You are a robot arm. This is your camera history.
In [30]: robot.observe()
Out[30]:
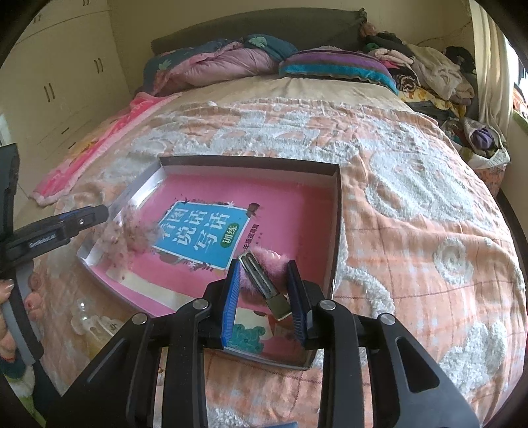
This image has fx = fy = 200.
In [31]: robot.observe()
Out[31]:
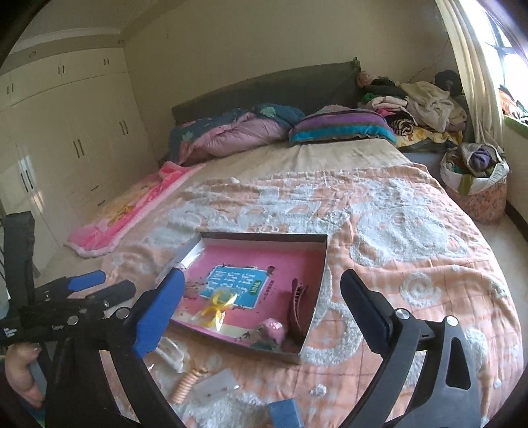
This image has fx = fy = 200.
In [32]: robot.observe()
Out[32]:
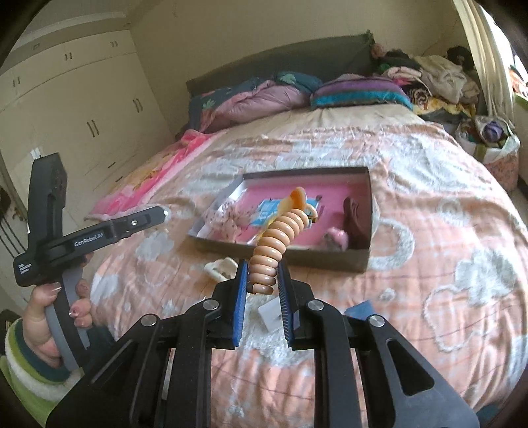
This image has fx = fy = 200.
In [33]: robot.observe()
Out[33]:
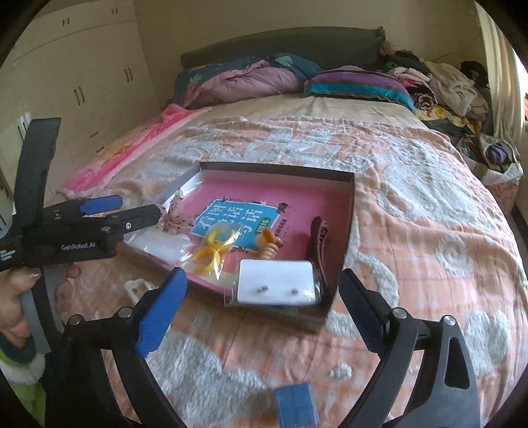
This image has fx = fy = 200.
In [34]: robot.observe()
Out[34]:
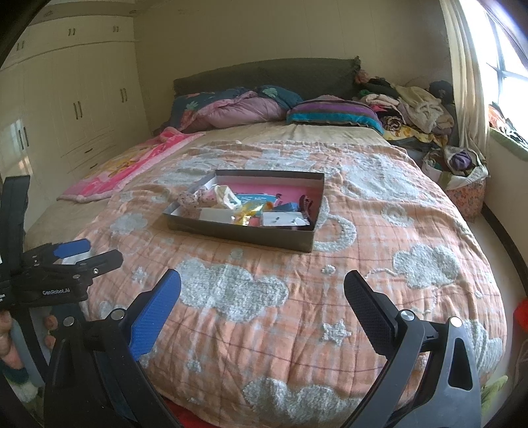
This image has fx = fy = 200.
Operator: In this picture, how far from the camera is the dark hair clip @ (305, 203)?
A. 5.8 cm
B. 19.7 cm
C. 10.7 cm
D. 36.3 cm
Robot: D
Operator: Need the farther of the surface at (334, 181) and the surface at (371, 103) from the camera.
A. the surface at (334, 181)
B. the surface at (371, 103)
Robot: B
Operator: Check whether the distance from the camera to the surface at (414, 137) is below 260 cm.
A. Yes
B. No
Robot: A
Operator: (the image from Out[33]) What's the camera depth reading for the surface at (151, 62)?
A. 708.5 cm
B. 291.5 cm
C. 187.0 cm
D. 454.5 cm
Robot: C
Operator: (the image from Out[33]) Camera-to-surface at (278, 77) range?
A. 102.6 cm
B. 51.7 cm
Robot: A
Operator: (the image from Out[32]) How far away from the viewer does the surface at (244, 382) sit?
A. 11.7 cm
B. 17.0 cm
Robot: B
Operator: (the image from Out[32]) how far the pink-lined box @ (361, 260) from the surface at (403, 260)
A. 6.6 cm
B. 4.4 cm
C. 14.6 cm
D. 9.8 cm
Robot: A
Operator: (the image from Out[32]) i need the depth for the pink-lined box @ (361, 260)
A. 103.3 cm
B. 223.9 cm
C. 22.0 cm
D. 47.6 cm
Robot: C
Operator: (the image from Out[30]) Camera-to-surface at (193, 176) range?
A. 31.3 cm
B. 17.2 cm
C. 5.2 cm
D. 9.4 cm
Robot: A
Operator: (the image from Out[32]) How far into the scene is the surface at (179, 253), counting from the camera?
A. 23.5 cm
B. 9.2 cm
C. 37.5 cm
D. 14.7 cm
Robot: C
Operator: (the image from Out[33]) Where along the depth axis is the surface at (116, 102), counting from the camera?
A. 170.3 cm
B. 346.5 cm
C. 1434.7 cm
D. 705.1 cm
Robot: A
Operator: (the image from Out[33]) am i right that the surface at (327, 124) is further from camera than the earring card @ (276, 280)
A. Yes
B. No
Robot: A
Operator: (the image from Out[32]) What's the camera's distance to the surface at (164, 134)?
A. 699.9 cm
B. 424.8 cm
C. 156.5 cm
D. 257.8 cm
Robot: D
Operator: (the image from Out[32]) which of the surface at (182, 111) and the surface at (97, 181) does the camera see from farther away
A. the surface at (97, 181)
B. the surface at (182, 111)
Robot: B
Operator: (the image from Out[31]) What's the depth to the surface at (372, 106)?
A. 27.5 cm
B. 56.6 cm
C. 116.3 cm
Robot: C
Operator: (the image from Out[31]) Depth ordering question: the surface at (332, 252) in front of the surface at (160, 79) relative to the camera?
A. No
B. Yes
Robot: B
